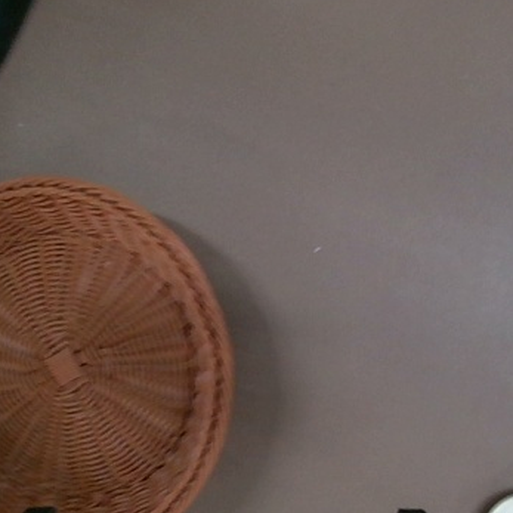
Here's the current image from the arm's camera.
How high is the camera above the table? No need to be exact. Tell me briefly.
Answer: The lens's height over the table is 446 millimetres.
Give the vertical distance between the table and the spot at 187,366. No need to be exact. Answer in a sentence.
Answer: Relative to the table, the height of the spot at 187,366 is 18 millimetres.
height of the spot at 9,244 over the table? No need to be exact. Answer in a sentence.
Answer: Relative to the table, the height of the spot at 9,244 is 21 millimetres.
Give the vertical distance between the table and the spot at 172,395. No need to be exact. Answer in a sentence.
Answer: Relative to the table, the height of the spot at 172,395 is 18 millimetres.
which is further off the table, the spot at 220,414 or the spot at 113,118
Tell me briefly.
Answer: The one that's higher is the spot at 220,414.
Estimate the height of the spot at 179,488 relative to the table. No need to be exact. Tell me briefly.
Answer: The spot at 179,488 is 59 millimetres above the table.
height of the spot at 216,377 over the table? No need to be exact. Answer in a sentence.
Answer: Relative to the table, the height of the spot at 216,377 is 56 millimetres.
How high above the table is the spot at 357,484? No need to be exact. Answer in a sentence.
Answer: Relative to the table, the height of the spot at 357,484 is 0 millimetres.
